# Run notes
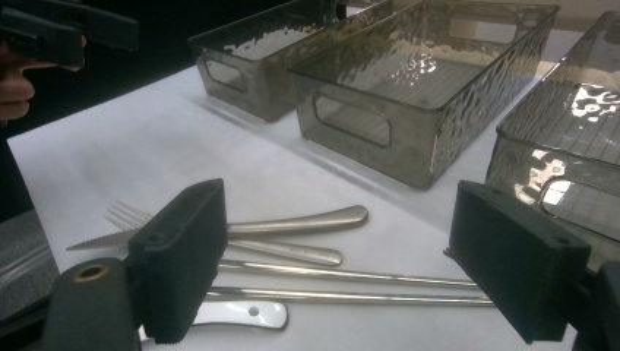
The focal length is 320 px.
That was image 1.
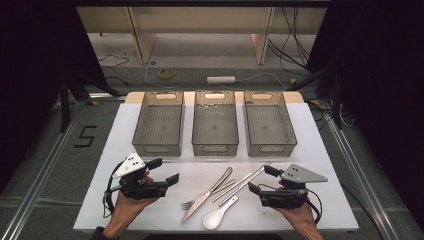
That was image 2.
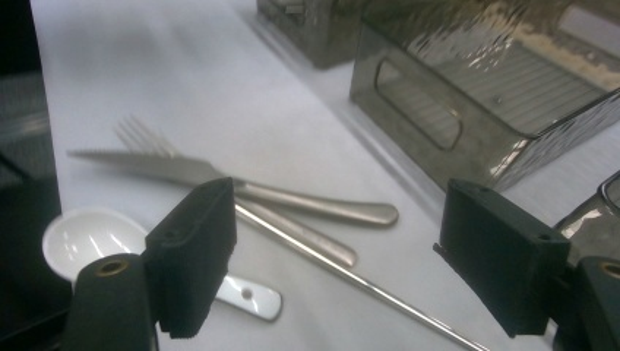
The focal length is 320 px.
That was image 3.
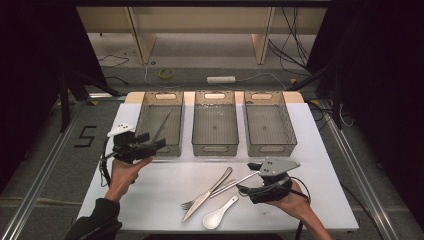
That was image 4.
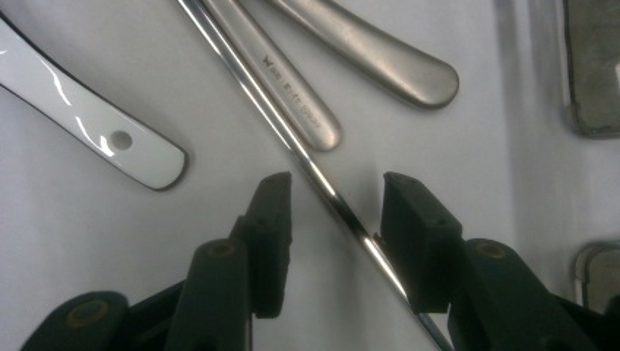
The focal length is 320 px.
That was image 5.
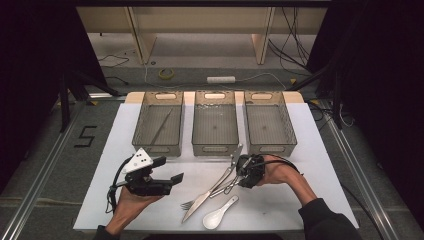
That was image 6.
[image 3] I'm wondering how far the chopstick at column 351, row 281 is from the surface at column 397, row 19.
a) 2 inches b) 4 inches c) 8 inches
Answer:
c
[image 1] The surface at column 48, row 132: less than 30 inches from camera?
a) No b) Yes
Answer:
b
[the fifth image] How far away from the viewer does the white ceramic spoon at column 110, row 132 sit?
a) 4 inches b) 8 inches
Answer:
a
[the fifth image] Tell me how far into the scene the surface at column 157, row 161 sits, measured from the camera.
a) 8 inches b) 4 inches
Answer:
b
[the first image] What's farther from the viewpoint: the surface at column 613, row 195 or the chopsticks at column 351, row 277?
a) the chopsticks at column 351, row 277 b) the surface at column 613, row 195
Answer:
a
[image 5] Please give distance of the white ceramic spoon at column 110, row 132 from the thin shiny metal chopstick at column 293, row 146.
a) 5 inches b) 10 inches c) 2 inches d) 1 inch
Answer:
c
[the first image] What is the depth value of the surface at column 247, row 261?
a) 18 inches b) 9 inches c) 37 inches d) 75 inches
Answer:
b
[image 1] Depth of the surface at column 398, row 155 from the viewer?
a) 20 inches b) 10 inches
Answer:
b
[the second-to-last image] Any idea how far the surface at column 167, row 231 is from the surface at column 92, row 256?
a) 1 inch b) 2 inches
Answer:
a
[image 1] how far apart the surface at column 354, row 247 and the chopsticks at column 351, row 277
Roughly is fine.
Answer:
1 inch
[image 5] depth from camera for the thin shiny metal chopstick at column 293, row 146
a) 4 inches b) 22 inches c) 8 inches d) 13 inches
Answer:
a
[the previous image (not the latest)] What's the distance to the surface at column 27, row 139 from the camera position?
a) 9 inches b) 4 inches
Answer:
b
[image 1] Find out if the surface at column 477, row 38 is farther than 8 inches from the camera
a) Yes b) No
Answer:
a
